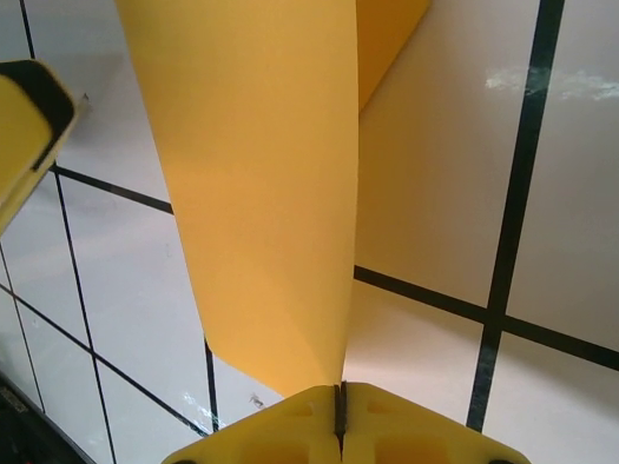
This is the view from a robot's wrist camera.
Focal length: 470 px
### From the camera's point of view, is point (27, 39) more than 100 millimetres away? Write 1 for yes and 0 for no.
1

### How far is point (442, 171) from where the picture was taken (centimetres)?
Looks like 10 centimetres.

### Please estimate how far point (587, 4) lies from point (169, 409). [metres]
0.21 metres

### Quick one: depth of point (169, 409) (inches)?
It's 8 inches away.

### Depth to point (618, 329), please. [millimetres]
Depth: 83 millimetres.

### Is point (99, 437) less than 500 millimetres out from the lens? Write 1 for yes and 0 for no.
1

